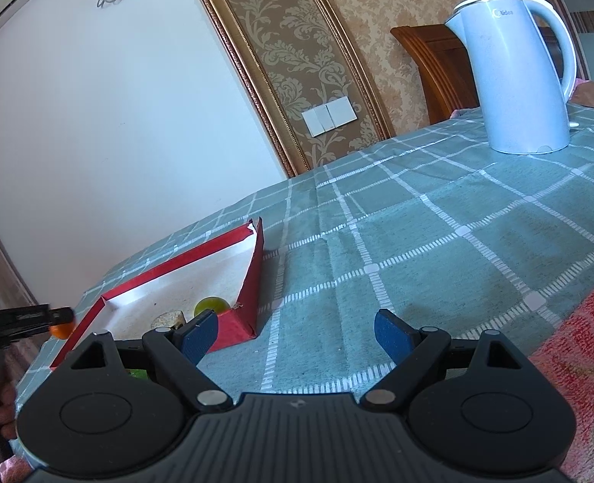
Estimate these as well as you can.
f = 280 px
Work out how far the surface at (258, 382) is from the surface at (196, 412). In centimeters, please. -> 13.6
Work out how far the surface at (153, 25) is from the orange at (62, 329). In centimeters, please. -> 102.2
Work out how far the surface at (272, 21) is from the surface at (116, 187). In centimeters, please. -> 77.4
